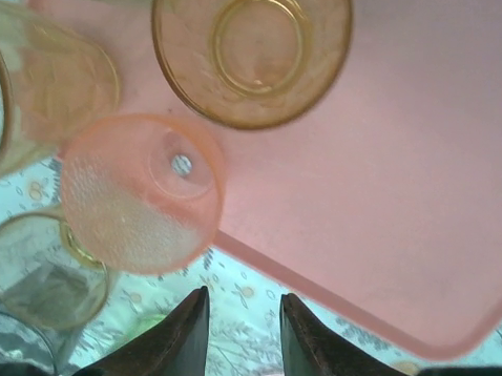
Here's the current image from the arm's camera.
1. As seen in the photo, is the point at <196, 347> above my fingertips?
no
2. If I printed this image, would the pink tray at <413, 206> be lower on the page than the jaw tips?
no
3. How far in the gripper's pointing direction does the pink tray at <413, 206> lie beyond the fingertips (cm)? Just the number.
12.3
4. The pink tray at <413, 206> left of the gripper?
no
